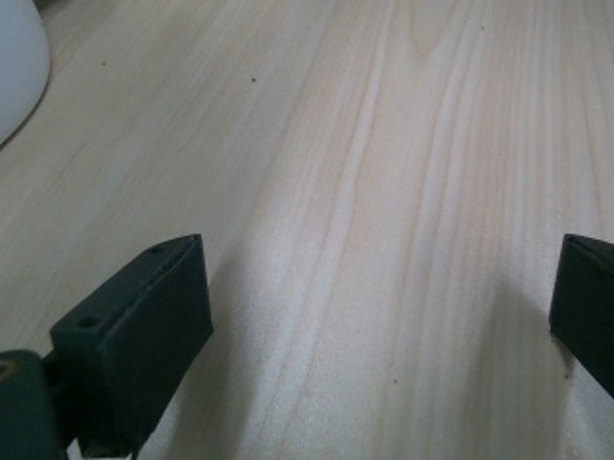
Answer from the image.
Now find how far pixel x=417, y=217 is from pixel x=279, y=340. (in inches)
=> 2.0 in
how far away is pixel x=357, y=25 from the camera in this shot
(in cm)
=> 15.3 cm
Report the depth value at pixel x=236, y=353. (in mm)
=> 100 mm
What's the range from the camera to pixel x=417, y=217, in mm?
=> 114 mm
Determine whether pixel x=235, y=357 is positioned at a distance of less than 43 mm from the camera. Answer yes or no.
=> No
